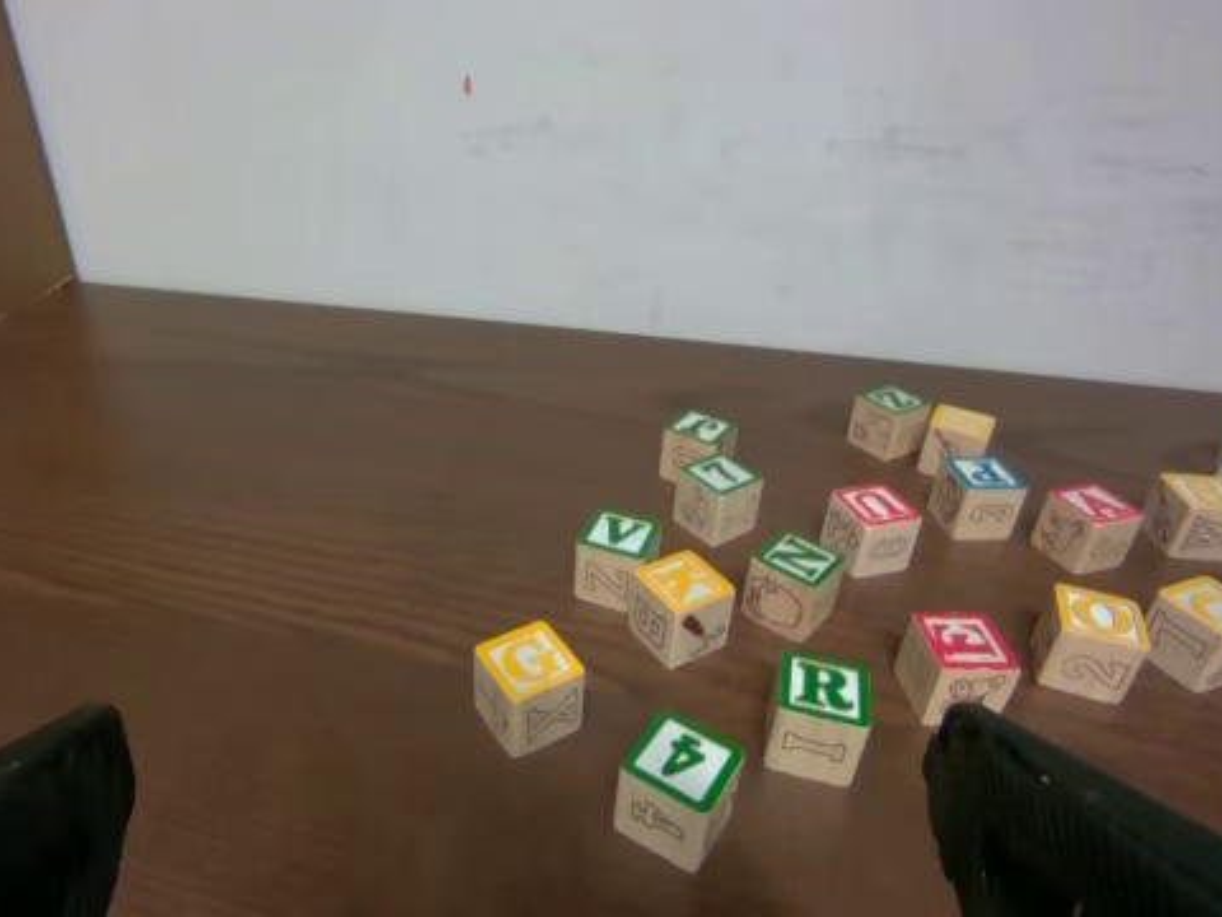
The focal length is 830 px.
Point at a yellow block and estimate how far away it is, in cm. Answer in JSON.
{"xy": [530, 661], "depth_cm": 29.2}
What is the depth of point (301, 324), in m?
0.63
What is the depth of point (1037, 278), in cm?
54.0
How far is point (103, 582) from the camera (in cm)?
37.1
